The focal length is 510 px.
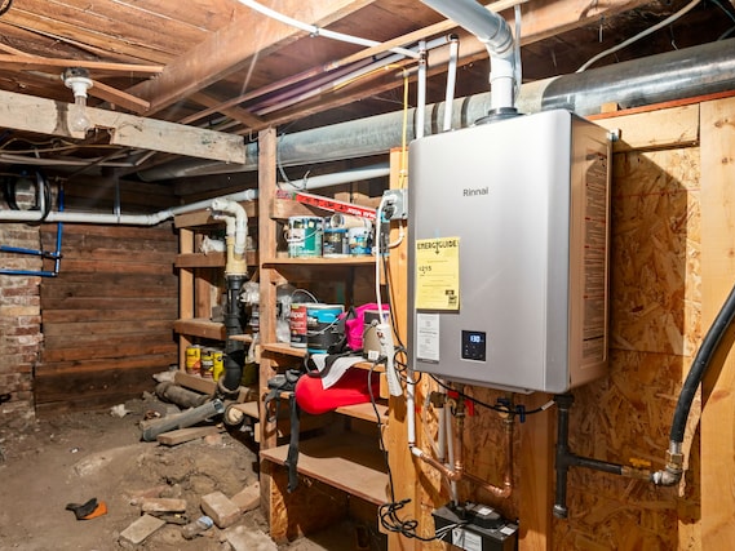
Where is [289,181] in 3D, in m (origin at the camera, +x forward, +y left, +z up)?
(2.83, 0.43, 0.52)

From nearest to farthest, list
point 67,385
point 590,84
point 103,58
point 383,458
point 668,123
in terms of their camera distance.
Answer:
point 668,123, point 590,84, point 103,58, point 383,458, point 67,385

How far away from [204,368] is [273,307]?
4.82 feet

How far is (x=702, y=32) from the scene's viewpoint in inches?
67.9

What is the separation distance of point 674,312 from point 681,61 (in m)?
0.65

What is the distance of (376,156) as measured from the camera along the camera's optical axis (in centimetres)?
251

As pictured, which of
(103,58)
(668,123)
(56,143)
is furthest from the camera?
(56,143)

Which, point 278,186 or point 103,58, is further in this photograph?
point 278,186

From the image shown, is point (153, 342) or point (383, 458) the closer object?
point (383, 458)

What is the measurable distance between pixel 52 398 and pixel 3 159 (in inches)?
65.2

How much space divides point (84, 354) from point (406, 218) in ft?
10.2

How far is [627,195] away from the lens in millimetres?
1310

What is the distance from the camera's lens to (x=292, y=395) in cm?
217

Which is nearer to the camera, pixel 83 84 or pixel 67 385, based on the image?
pixel 83 84

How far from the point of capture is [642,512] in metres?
1.30

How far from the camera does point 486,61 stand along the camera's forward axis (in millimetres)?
1963

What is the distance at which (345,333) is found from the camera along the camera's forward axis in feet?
6.82

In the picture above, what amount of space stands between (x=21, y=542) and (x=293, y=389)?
1483 millimetres

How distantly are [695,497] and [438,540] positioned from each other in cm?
70

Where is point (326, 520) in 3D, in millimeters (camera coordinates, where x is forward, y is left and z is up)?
(2660, 216, -1274)

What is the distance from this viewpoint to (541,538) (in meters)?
1.40

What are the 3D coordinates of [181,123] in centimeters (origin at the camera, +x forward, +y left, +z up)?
(241, 88, 72)

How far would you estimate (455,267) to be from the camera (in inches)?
48.4
